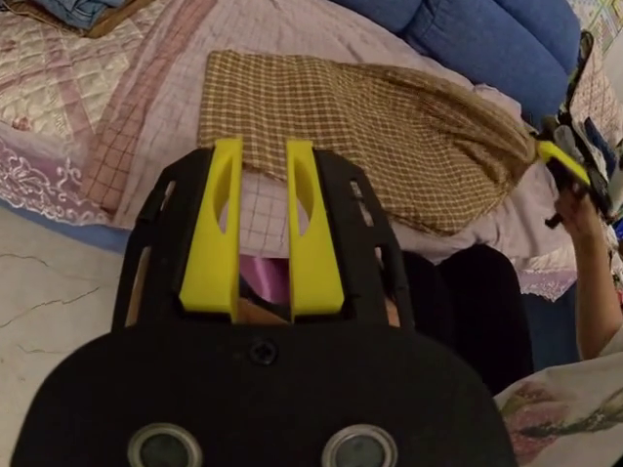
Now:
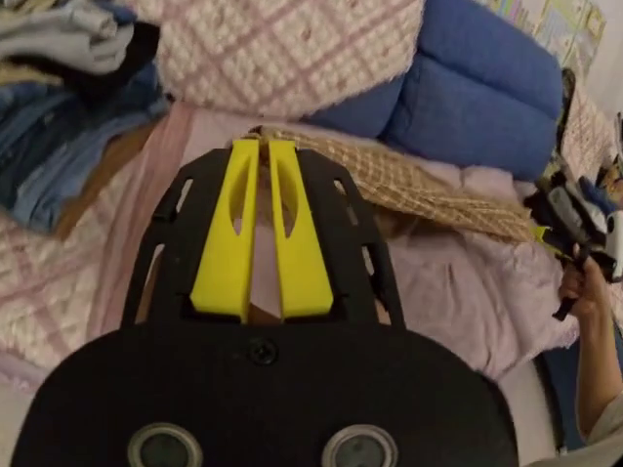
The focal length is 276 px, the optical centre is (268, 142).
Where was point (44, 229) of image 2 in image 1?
[83, 22]
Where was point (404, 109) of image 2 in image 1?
[427, 10]
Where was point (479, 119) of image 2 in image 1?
[497, 37]
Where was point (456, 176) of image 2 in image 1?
[469, 85]
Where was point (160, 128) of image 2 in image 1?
out of view
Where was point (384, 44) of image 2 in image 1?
out of view
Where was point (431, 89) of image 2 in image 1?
out of view
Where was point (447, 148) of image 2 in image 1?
[464, 55]
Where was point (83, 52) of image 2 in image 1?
out of view
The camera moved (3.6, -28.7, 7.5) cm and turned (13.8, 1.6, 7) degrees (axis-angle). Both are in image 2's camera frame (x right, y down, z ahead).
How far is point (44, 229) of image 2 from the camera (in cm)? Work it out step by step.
In image 1: (83, 22)
Lens distortion: too large to triangulate
Depth ≈ 48.0 cm
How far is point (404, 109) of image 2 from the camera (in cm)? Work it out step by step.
In image 1: (427, 10)
Lens distortion: too large to triangulate
Depth ≈ 115.3 cm
